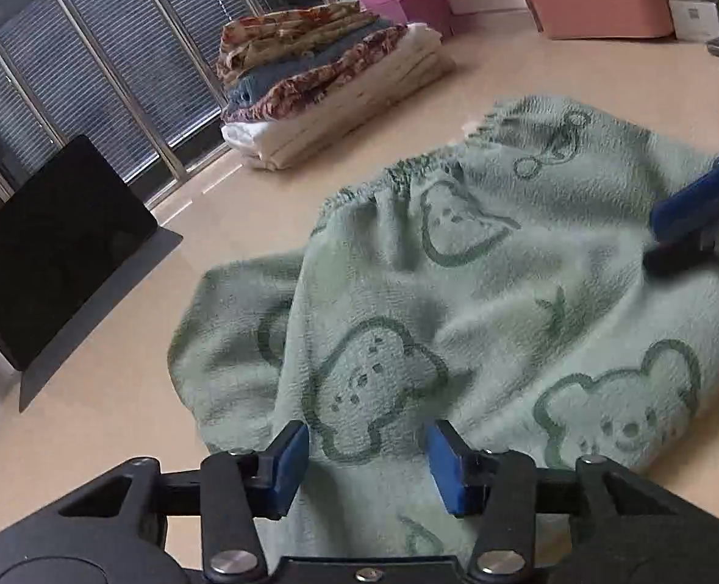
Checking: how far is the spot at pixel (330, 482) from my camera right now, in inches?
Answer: 5.6
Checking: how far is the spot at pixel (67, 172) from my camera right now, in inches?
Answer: 20.7
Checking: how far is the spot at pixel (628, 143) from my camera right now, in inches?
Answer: 7.9
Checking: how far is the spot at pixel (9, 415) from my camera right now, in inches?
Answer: 16.7
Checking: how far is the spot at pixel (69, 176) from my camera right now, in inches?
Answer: 20.8
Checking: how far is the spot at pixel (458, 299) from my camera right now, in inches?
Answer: 7.4
